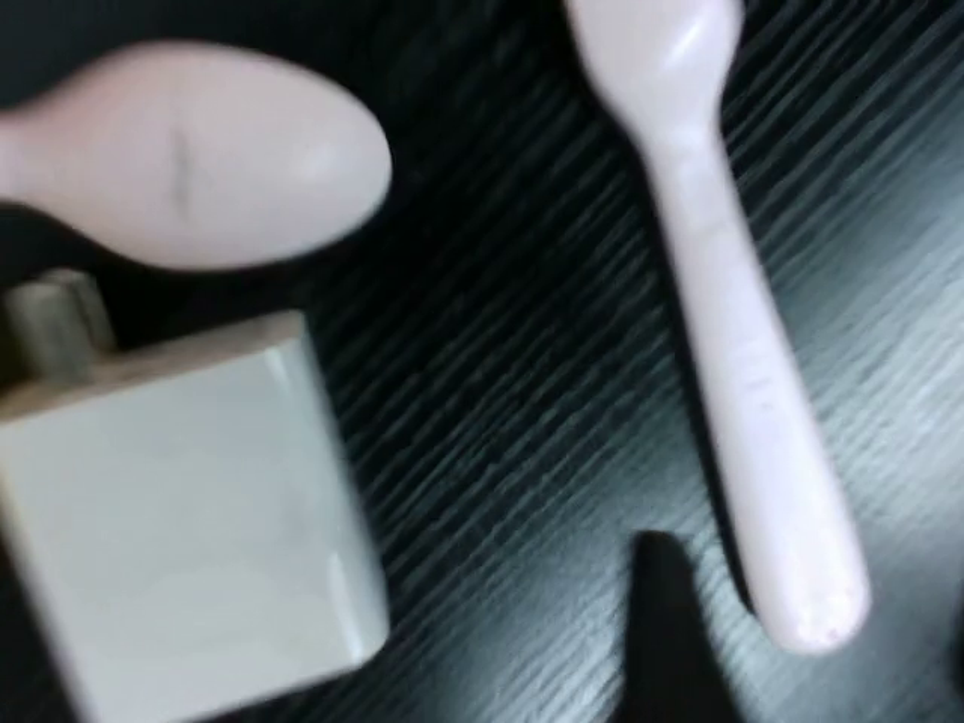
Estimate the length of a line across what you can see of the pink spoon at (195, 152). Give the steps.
Physical span ≈ 3.4 cm
Edges: (195, 44), (195, 271)
Apparent span = 271 - 44 = 227 px
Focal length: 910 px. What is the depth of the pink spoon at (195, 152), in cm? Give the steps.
Depth = focal length · physical span / apparent span = 910 · 3.4 / 227 = 13.6 cm
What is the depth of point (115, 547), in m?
0.13
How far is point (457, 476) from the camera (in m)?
0.16
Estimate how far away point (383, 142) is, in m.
0.14
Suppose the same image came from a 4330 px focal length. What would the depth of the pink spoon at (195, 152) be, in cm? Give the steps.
Depth = focal length · physical span / apparent span = 4330 · 3.4 / 227 = 64.9 cm
